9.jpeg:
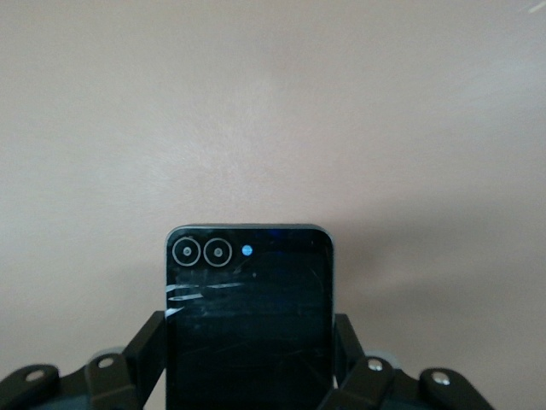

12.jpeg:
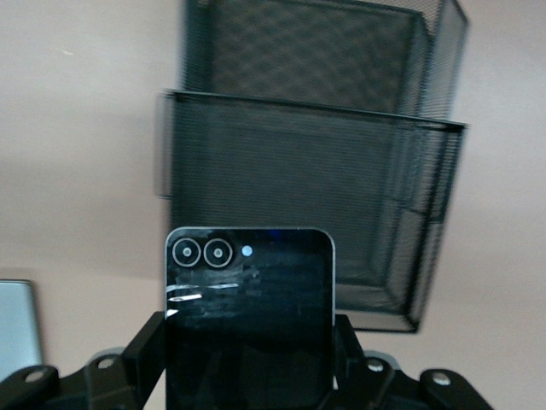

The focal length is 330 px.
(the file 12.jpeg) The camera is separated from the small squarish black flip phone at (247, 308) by 14.4 cm.
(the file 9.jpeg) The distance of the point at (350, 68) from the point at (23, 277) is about 29.1 cm.
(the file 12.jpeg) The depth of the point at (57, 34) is 38.2 cm.
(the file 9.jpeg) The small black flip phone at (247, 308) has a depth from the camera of 14.4 cm.
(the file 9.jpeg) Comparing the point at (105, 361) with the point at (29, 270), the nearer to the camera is the point at (105, 361).
